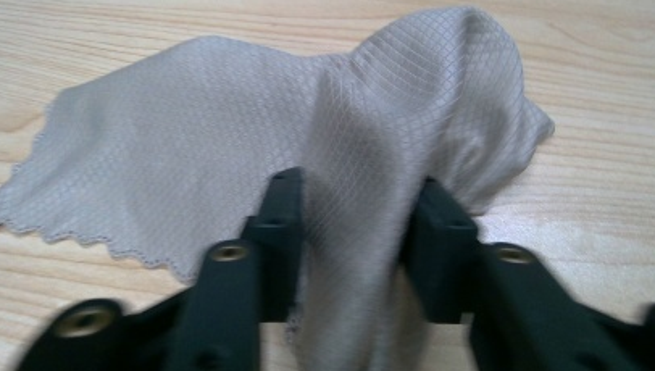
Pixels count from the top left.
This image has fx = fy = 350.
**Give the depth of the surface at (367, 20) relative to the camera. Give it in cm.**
~16.6 cm.

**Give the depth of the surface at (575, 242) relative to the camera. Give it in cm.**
~11.7 cm.

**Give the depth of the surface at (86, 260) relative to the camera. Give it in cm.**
~12.5 cm.

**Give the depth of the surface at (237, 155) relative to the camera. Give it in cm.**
~12.3 cm.

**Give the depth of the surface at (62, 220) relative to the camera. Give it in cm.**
~13.2 cm.

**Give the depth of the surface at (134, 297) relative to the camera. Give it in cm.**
~11.8 cm.

